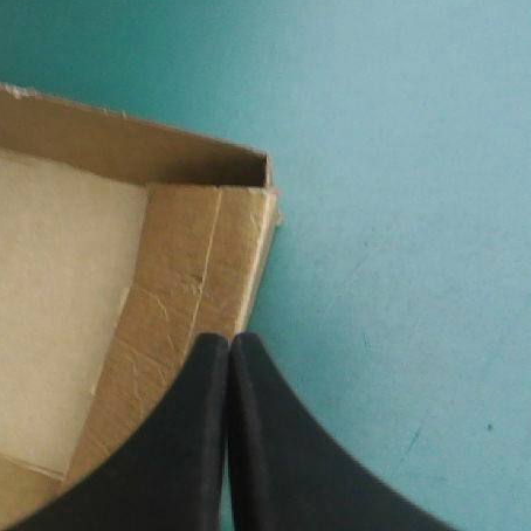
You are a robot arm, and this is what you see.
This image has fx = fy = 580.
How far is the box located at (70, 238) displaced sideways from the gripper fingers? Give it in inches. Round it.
Left 4 inches.
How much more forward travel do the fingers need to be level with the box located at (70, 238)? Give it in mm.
227 millimetres.
